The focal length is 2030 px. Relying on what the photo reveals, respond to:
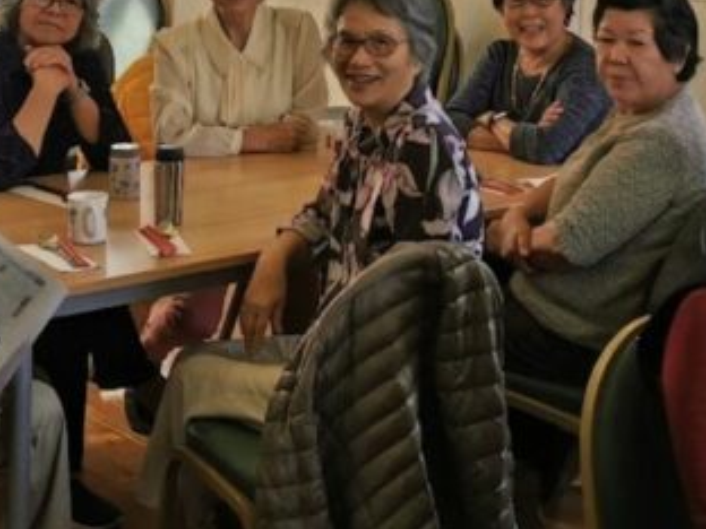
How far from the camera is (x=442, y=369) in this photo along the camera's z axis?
9.98 feet

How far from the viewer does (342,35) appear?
11.5 feet

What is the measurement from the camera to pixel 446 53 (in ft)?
19.7

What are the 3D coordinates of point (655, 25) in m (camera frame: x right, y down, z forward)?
(0.55, -0.43, 3.65)

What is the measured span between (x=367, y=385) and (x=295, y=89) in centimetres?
189

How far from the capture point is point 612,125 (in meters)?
3.70

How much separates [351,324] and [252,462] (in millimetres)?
381

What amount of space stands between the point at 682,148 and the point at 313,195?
0.81 meters

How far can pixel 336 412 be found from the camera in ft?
9.80

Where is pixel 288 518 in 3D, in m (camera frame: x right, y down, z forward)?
(-0.09, 0.37, 2.99)

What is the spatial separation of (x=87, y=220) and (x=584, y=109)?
1.54 meters

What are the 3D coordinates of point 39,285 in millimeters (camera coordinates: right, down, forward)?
(-482, 33, 3131)

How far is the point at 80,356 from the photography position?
4086 millimetres

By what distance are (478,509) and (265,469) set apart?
0.38 m

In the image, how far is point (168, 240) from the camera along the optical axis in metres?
3.58

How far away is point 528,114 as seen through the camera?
482cm

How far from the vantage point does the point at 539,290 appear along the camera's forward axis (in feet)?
12.2

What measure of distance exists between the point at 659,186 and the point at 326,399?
2.88ft
